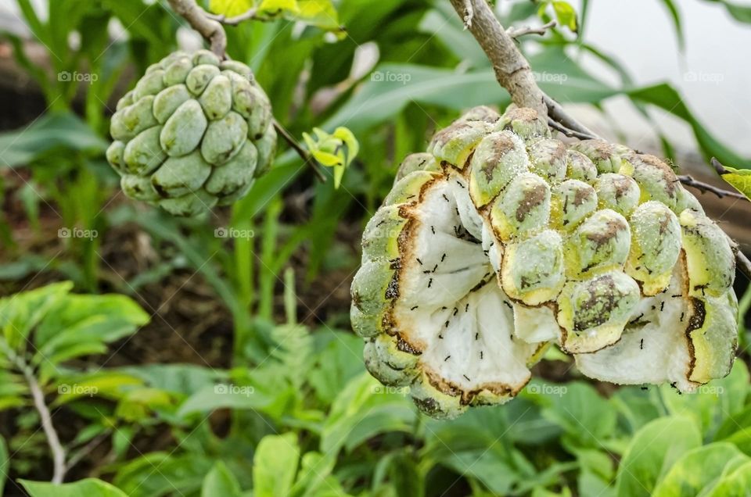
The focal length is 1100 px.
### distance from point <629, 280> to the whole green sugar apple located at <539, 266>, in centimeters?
2.3 centimeters

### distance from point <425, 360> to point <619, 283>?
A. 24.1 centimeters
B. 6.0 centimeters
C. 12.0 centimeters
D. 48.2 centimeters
B.

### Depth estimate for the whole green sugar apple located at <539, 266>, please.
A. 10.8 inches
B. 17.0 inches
A.

